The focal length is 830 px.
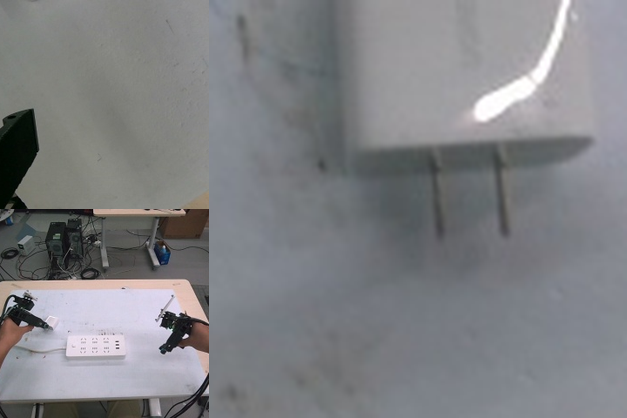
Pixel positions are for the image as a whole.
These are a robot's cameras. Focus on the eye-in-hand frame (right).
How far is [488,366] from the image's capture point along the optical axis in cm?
17.5

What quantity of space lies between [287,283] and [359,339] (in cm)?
2.0

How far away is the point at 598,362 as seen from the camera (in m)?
0.177

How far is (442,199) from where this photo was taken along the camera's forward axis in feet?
0.591

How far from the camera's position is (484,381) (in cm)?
17.4

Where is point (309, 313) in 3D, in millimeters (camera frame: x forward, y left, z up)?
(174, 23, -22)

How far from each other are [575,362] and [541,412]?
0.013m

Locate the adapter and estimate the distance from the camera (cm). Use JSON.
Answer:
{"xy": [461, 32], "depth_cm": 15.7}

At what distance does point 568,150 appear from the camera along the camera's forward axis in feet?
0.534

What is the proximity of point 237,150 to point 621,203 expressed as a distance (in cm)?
8.4

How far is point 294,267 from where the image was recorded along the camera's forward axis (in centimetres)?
17.5

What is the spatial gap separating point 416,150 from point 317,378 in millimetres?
54

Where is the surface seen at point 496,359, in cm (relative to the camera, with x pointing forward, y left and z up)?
(17.5, -1.6, -3.2)

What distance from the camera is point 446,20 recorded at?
0.157 m

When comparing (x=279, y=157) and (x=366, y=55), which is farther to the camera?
(x=279, y=157)

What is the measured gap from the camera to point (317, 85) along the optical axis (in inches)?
7.17

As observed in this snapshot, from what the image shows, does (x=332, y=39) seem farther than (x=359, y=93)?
Yes
